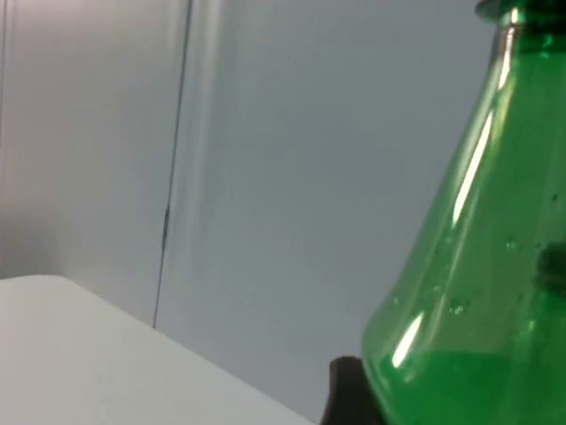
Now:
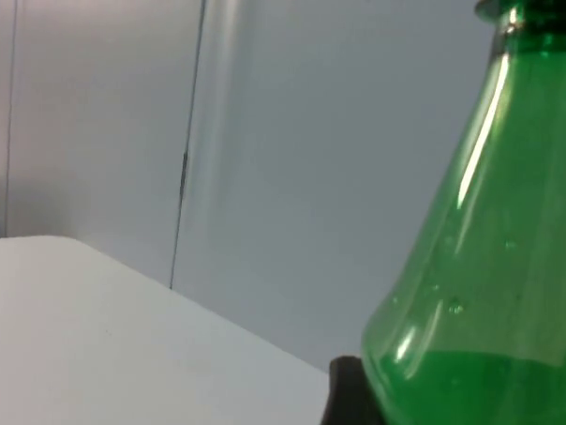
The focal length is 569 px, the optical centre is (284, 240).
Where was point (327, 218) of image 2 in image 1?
[292, 278]
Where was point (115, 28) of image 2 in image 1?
[102, 91]
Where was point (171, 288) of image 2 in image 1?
[156, 328]
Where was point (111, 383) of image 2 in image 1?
out of view
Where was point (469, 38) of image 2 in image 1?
[407, 143]
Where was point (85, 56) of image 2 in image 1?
[74, 112]
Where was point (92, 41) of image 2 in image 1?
[80, 99]
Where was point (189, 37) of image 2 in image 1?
[171, 108]
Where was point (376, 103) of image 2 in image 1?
[332, 186]
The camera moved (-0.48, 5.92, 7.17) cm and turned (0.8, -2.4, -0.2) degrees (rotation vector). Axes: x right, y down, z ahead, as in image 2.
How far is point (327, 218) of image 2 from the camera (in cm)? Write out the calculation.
Match in image 1: (292, 278)
Lens distortion: small
Corrected for the turn = (292, 278) rotated by (-0.8, 2.4, 0.2) degrees = (316, 286)
Shift in y = 286 - 218 = 68 px
Pixels from centre = 286 - 240 = 46 px
Depth = (focal length * move down - pixels from centre * move ahead) / shift = (569 * 5.92 - 46 * 7.17) / 68 = (3368.48 - 329.82) / 68 = 3038.66 / 68 = 44.7 cm
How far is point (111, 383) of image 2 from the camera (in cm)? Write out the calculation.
Match in image 1: out of view, so can't triangulate
Depth by eye ~ 39.3 cm
